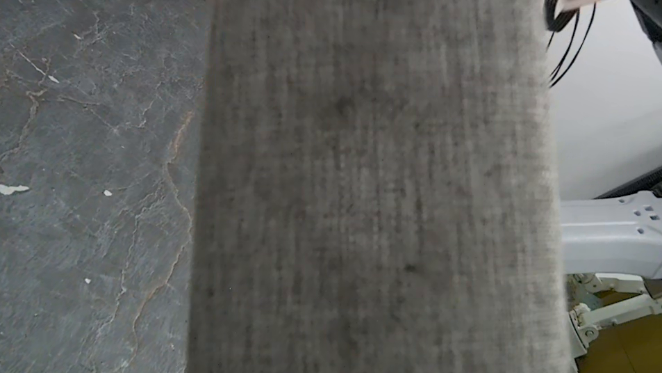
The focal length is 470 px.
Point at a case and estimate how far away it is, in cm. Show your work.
Pixel: (379, 174)
Edge pixels: (196, 184), (554, 184)
Size in the image = 554 − 196 = 358 px
Real size ≈ 5.2 cm
Distance from the camera = focal length × real size ÷ size in the image = 470 × 5.2 ÷ 358 = 6.8 cm
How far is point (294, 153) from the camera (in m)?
0.066
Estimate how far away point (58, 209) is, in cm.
26.4
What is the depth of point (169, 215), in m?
0.333
